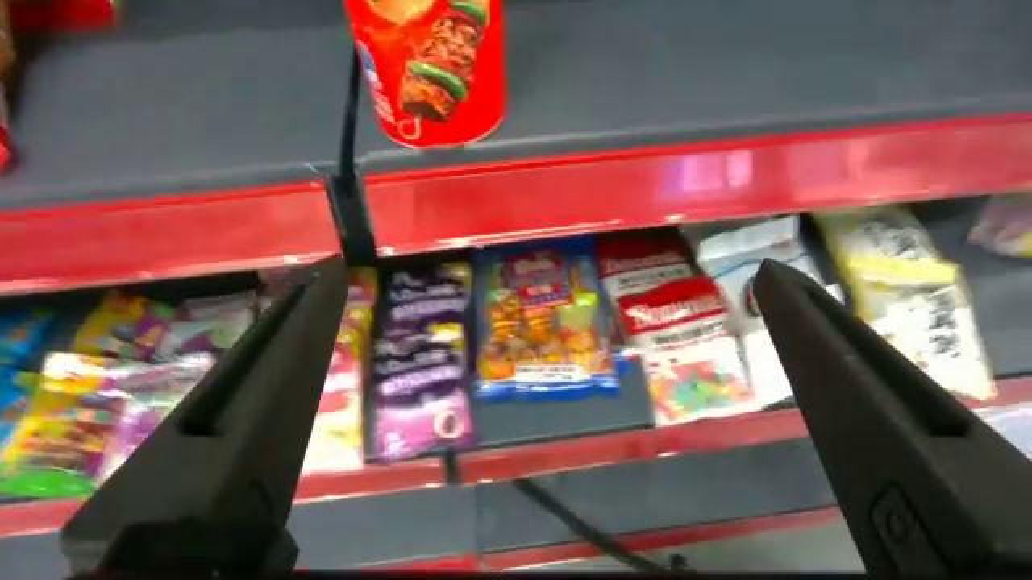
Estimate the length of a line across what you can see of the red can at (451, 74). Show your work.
Actual size ≈ 6.1 cm
Edges: (365, 74), (503, 74)
Apparent size = 503 - 365 = 138 px
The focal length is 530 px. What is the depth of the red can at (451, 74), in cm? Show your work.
Depth = focal length * actual size / apparent size = 530 * 6.1 / 138 = 23.4 cm
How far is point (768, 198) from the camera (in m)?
0.264
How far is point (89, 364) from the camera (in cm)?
61.9
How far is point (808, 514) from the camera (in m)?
0.951
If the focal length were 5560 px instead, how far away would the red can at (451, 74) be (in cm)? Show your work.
Depth = focal length * actual size / apparent size = 5560 * 6.1 / 138 = 245.8 cm
